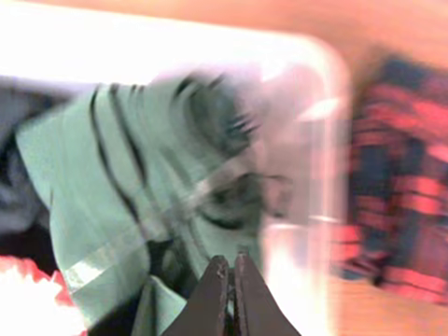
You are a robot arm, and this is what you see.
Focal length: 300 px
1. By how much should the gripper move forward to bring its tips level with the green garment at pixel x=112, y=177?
9.9 centimeters or so.
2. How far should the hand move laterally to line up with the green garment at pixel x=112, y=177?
Something like 7.5 centimeters left.
